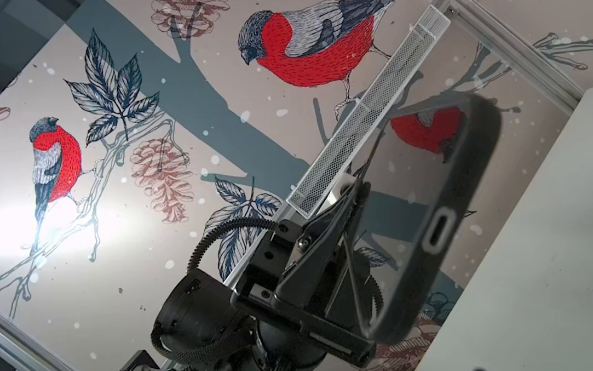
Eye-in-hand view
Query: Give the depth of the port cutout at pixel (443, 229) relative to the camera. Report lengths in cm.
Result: ~9.2 cm.
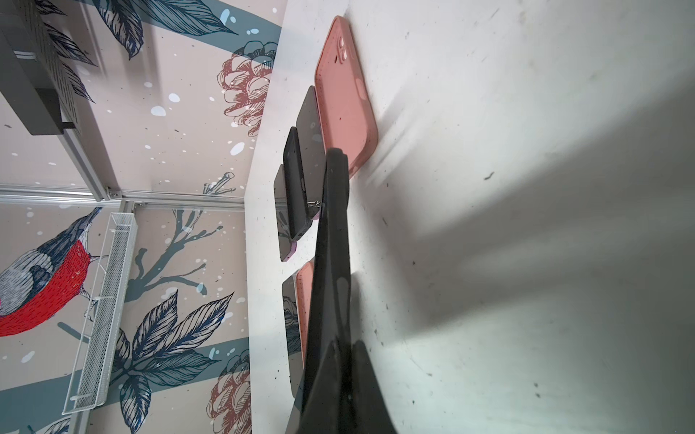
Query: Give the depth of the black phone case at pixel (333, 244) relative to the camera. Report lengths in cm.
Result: ~11.3 cm.
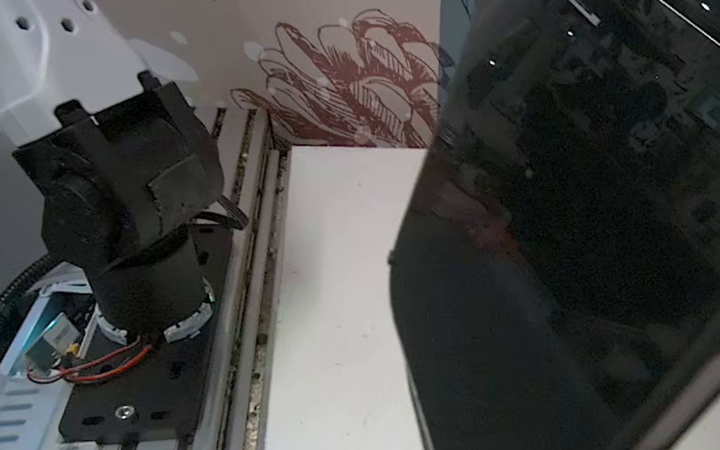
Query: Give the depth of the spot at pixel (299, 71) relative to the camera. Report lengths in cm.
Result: ~71.7 cm.
